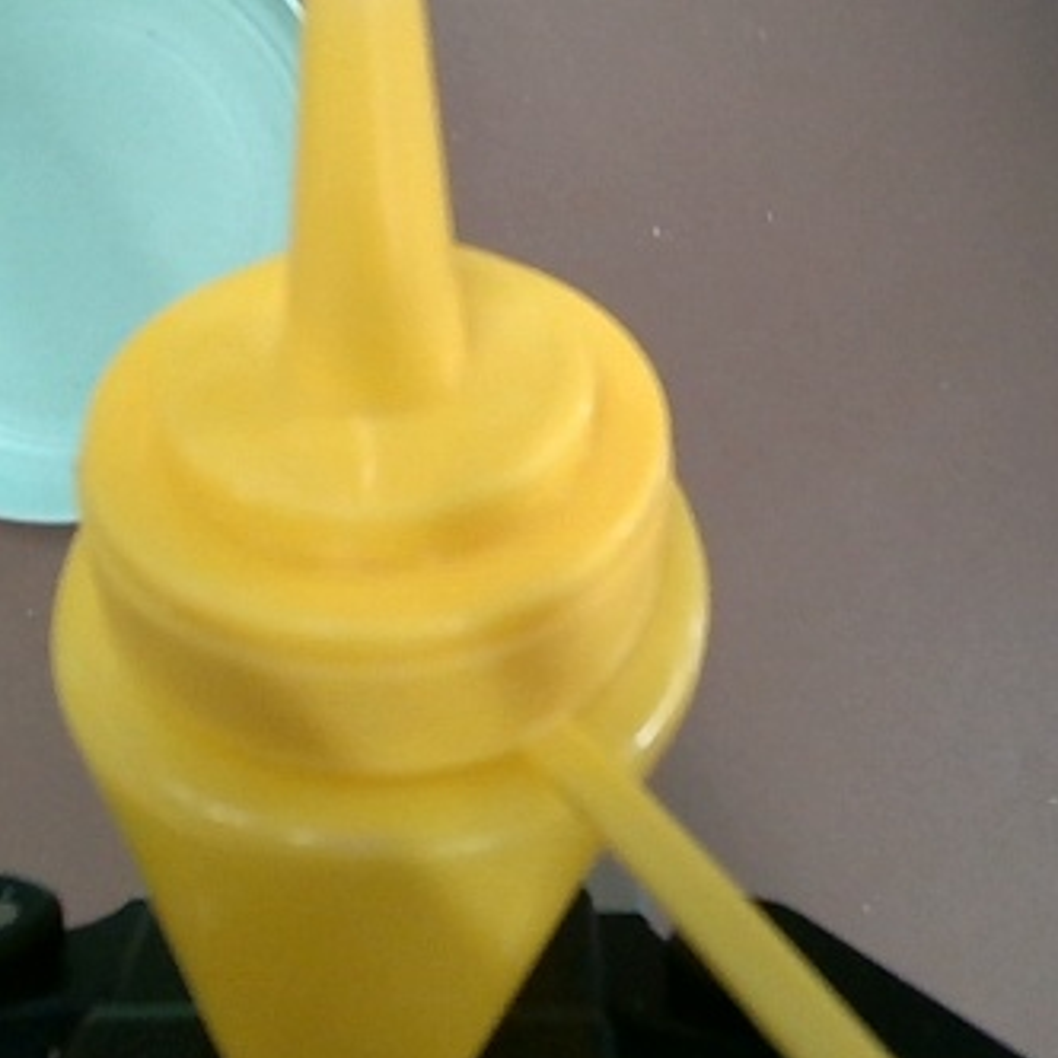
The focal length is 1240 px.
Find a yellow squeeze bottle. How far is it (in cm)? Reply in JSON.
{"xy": [380, 632], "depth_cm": 9.7}
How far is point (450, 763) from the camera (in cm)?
10.1
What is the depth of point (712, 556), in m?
0.414
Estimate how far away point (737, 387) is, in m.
0.409
